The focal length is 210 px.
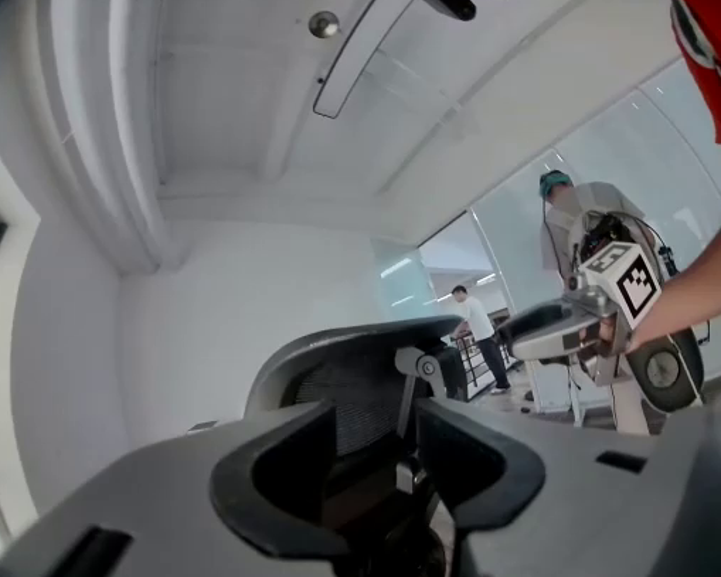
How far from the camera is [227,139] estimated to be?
5.511 feet

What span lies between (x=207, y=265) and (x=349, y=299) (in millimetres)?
1402

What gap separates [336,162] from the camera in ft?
7.530

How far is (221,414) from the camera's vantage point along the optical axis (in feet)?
4.567

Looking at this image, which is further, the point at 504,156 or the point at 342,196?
the point at 342,196

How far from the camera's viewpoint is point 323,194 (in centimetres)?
254.9

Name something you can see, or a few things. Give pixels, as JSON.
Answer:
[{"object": "chair", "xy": [352, 366]}]

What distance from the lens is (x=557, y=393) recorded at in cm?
139.5

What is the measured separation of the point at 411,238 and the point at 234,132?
2445 mm

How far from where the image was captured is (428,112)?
186.9cm

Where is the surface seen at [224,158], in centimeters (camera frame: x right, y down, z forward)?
(-140.9, -134.1, 185.1)

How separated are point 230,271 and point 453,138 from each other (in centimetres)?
272.3

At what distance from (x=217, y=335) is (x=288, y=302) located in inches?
26.78

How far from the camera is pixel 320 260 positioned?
89.63 inches

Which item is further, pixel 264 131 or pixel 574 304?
pixel 264 131

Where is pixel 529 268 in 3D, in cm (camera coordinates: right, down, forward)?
(165.5, -21.7, 174.6)

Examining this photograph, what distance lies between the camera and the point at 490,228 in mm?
2095

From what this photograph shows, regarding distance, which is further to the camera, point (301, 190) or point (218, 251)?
point (301, 190)
